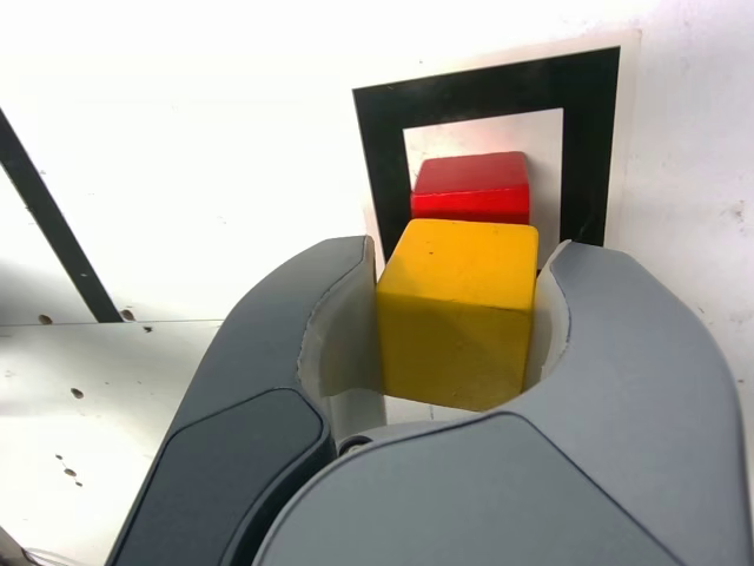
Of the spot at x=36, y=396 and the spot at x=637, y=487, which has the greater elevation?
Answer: The spot at x=637, y=487 is higher.
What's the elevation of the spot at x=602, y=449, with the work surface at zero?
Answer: Its height is 147 mm.
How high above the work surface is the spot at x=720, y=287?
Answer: It's 0 mm up.
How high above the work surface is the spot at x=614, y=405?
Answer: It's 139 mm up.
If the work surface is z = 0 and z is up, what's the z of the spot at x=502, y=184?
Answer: Its height is 36 mm.
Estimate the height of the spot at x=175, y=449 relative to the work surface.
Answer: It's 152 mm up.
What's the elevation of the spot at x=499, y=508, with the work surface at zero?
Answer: It's 157 mm up.
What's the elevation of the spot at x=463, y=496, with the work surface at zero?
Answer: Its height is 156 mm.
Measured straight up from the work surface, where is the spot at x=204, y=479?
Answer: It's 156 mm up.
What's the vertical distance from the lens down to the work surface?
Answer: It's 190 mm up.
